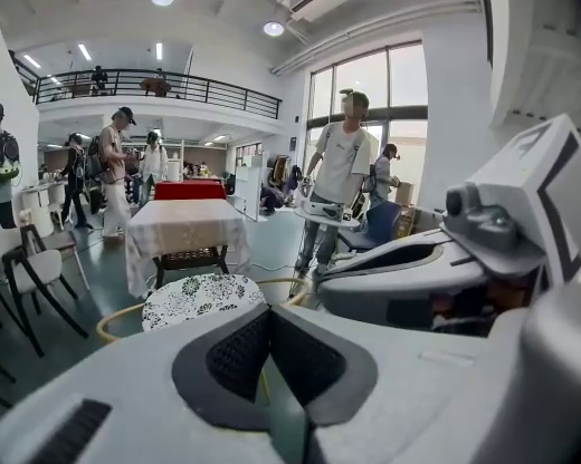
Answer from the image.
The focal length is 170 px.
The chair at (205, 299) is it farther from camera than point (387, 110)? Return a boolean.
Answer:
false
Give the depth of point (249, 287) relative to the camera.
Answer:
61.5 cm
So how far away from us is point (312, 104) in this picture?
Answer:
438.8 cm
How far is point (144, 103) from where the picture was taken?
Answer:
248.2 cm
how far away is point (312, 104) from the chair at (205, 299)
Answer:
574.5 cm
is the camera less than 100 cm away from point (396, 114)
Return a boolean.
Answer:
false
